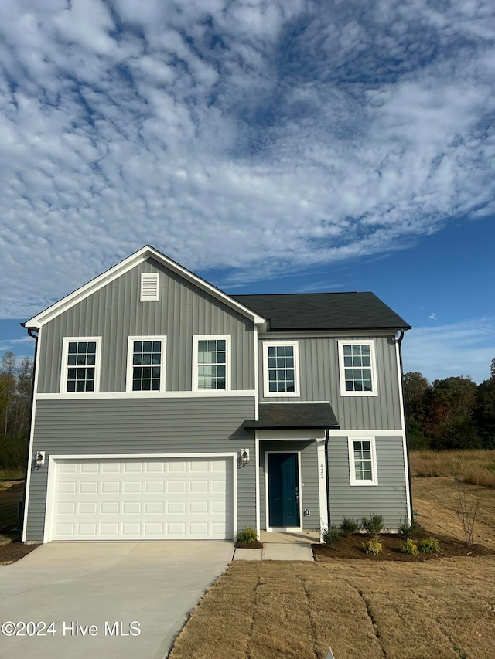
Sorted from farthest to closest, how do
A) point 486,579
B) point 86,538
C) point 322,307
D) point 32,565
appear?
point 322,307 → point 86,538 → point 32,565 → point 486,579

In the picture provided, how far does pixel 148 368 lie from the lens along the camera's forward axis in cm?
1467

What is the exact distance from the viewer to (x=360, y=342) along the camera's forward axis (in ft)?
52.1

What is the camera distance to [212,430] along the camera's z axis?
556 inches

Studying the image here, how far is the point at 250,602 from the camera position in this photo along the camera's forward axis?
7238 mm

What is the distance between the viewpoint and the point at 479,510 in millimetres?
19141

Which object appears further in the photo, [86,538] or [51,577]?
[86,538]

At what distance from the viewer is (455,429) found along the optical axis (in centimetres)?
3966

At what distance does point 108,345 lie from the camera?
14820 mm

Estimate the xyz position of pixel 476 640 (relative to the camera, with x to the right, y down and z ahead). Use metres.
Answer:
(2.77, 3.75, 5.96)

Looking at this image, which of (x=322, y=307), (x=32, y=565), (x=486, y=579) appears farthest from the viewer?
(x=322, y=307)

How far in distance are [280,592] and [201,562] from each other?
13.0ft

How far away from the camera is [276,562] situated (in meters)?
11.1

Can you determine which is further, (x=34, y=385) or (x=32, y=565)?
(x=34, y=385)

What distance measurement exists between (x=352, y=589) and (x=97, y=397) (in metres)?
9.10

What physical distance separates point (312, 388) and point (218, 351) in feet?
10.9

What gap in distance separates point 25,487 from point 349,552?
9.04 m

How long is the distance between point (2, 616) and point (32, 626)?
2.61ft

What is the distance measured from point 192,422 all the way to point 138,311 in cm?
377

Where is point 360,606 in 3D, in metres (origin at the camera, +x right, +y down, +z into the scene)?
(1.61, 3.95, 7.03)

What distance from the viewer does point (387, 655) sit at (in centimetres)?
554

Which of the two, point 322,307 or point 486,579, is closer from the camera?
point 486,579

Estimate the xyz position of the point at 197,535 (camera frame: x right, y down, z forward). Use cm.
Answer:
(-137, 566, 1361)
